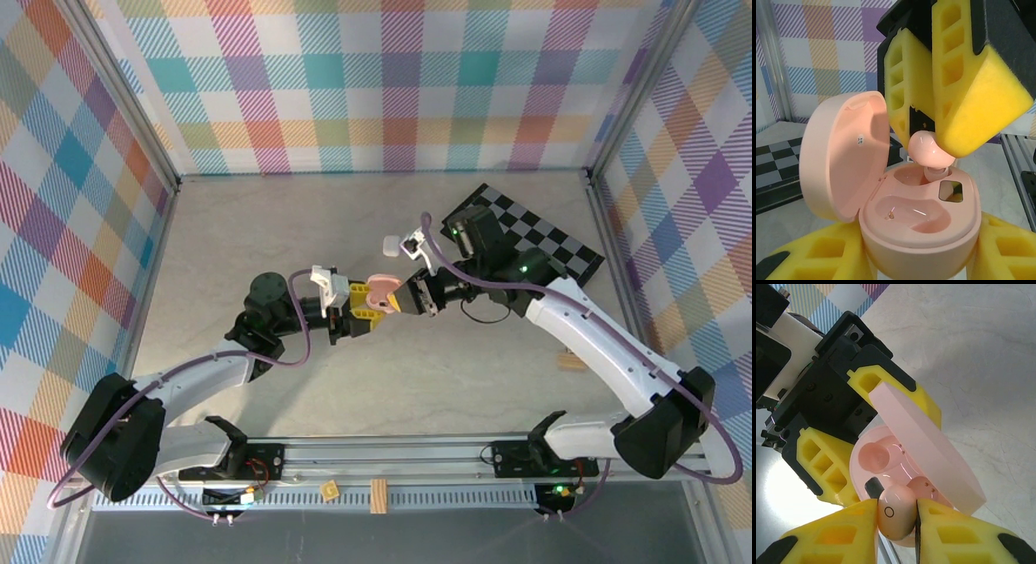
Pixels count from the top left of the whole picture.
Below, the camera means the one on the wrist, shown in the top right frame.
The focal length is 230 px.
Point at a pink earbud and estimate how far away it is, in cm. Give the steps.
Pixel: (929, 151)
Edge pixels: (912, 134), (946, 175)
Size in the image = √((946 − 912)² + (175 − 134)²) = 53 px
True size ≈ 2.1 cm
Depth = focal length × true size ÷ size in the image = 230 × 2.1 ÷ 53 = 9.1 cm
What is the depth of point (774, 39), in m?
0.687
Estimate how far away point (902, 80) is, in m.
0.113
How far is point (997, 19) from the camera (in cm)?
7.8
